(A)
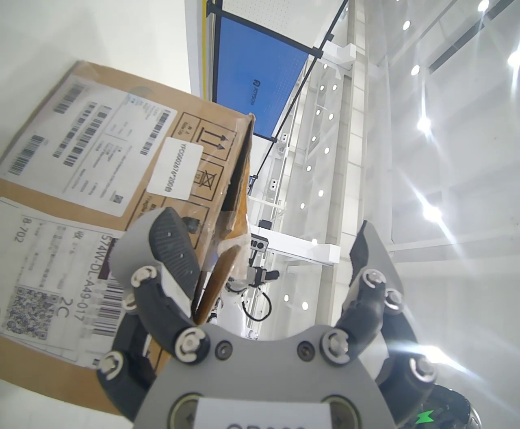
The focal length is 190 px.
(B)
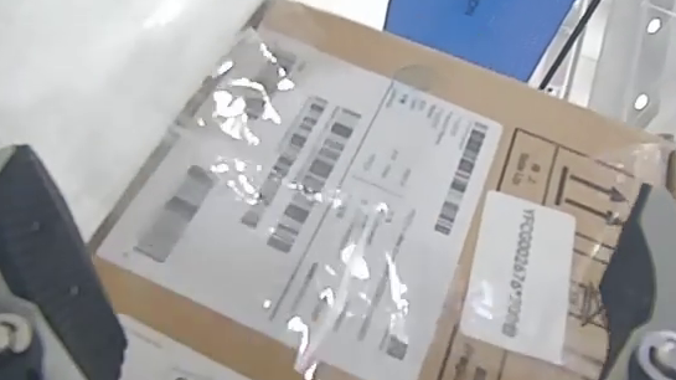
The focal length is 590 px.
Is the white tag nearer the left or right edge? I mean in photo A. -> left
